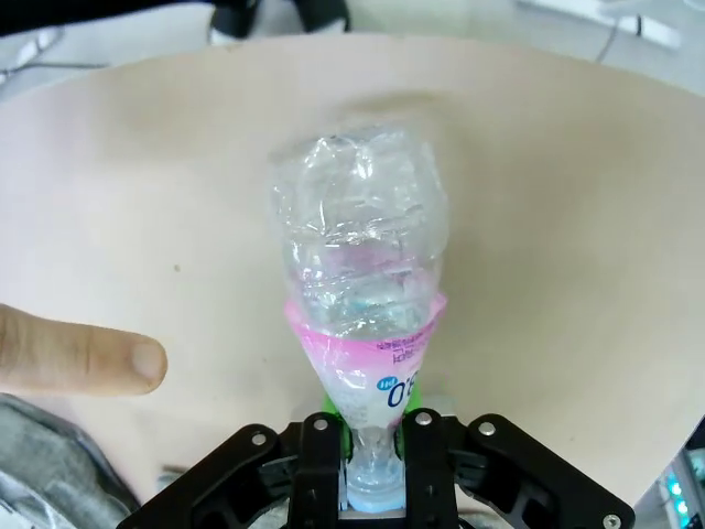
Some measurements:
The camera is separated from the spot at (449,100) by 122mm.
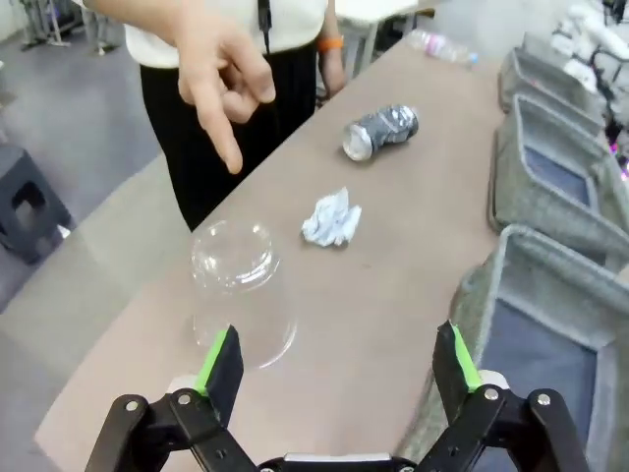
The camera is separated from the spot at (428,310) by 328mm.
